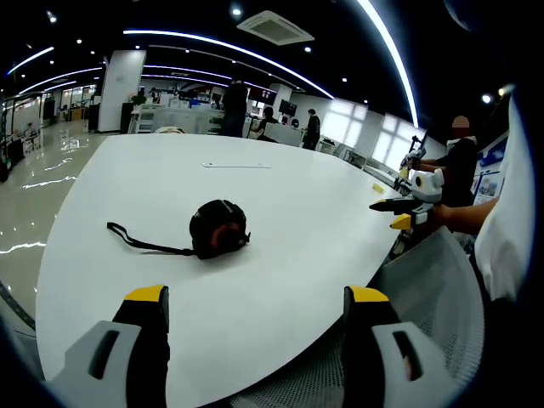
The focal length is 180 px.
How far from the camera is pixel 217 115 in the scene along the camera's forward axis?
3.012 metres

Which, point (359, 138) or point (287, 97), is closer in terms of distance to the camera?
point (359, 138)

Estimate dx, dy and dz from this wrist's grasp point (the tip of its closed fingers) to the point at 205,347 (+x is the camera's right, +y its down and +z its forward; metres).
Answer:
(-0.070, 0.097, 0.030)

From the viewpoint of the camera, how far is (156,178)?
16.98 inches

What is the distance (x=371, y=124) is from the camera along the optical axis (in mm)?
4778

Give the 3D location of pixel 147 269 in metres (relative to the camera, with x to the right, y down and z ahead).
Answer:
(-0.169, 0.089, 0.207)

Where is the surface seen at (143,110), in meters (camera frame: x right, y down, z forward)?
(-2.070, -1.632, 2.209)

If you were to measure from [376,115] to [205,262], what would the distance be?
21.597 ft

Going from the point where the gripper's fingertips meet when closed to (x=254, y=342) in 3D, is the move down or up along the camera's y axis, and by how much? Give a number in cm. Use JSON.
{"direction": "down", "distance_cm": 10.2}

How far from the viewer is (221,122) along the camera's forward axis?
9.979 feet

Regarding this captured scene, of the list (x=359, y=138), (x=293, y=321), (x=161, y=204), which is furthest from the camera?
(x=359, y=138)

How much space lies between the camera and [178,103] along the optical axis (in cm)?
415.4

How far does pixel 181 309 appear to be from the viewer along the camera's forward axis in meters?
0.178

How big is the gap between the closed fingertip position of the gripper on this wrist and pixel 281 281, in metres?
0.161

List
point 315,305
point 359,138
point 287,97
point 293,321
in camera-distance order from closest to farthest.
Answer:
1. point 293,321
2. point 315,305
3. point 359,138
4. point 287,97

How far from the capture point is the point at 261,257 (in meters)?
0.301

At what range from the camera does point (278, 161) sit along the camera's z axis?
91.2 cm

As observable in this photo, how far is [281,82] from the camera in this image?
19.704 ft

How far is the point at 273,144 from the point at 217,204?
4.027 feet

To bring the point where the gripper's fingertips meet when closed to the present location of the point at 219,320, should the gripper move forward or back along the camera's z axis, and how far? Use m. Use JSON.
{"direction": "forward", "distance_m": 0.066}

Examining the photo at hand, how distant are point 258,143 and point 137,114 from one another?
266.9 cm

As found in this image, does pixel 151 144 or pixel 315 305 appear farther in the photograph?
pixel 151 144

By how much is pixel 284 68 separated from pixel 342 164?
484.1 centimetres

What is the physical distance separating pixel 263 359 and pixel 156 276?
0.175 meters

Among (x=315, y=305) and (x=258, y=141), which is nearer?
(x=315, y=305)

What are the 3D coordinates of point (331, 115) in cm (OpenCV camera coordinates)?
(251.4, -343.8, 577.6)

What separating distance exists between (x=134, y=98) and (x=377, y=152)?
6480 mm
